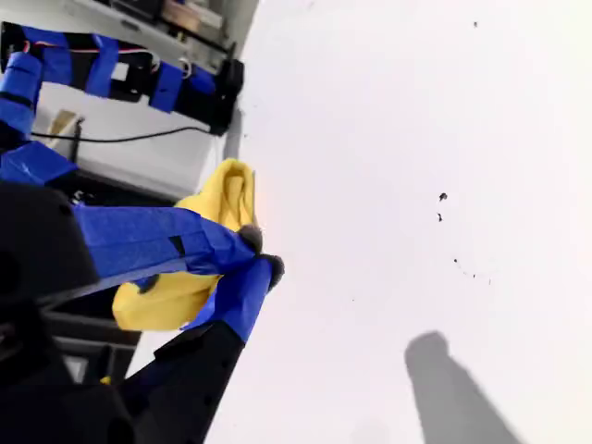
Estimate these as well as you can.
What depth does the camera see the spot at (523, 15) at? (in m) 0.151 m
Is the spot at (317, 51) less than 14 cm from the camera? No
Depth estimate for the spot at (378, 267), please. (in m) 0.193 m
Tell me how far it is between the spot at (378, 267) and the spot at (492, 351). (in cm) 6.7 cm
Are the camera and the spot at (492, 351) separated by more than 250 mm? No
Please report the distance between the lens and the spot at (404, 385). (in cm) 16.2 cm
